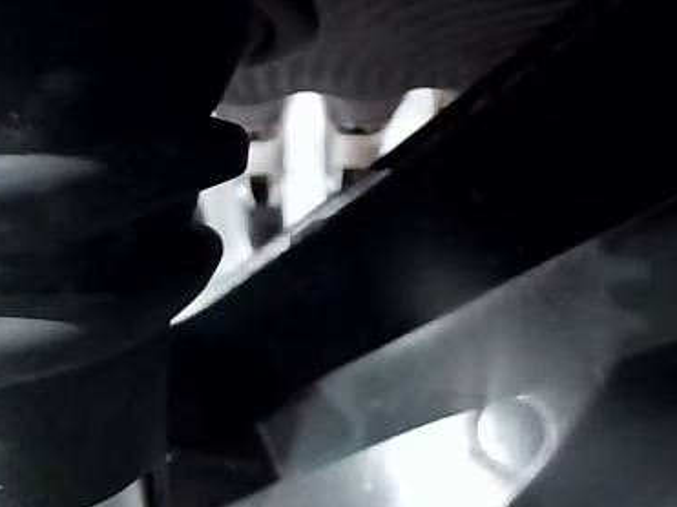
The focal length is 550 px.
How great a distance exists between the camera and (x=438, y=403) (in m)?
0.094

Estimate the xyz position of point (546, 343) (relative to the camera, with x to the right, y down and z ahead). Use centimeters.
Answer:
(3.2, 1.4, 8.9)

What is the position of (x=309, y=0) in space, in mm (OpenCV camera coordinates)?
(-3, -25, 58)

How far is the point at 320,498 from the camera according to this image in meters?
0.096

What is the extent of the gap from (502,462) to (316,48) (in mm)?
68

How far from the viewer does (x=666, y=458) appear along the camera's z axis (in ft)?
0.244

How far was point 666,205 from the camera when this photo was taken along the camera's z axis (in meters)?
0.086

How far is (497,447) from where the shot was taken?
0.086 metres

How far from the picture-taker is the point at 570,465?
0.079m

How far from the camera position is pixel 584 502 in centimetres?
7.6

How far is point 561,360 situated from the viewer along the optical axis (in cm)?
8.7

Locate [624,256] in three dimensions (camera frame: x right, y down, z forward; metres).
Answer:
(0.042, 0.001, 0.088)

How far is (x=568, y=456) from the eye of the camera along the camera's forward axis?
8.0 cm
